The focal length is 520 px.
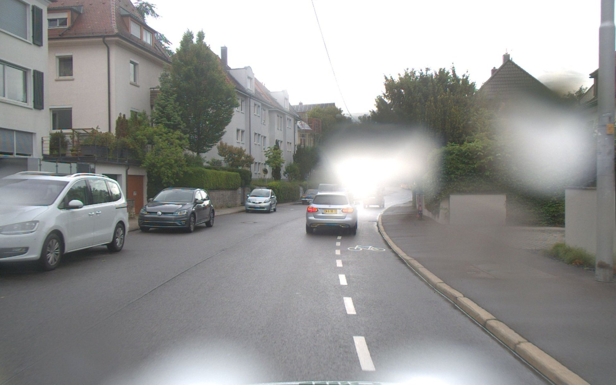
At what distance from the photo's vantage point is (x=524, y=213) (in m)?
21.4

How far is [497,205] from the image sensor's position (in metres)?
20.8

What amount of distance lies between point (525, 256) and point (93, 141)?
2142cm

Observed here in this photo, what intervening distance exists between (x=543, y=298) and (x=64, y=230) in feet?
26.1

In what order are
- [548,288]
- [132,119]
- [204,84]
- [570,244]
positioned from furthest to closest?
[204,84] → [132,119] → [570,244] → [548,288]

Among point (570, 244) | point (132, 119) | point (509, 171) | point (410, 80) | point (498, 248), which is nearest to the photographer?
point (570, 244)

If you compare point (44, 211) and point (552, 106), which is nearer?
point (44, 211)

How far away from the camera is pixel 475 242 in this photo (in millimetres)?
13532

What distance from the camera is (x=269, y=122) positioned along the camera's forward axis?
60.4 metres

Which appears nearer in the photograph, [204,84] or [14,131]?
[14,131]

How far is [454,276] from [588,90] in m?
30.1

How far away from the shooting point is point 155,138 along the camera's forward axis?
1182 inches

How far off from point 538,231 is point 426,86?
1717cm

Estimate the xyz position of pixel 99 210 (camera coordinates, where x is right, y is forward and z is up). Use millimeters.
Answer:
(-4426, 10732, -428)

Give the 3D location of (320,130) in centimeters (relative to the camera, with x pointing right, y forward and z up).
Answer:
(110, 7884, 853)

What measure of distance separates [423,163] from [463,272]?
67.2ft

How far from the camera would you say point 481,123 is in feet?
96.3

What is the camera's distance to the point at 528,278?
799 cm

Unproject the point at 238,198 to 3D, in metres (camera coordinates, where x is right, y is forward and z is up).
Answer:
(-5.61, 38.81, -0.66)

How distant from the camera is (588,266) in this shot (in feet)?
29.8

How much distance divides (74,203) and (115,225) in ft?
6.66

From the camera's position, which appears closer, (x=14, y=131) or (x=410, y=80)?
(x=14, y=131)

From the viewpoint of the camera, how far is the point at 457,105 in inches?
1200
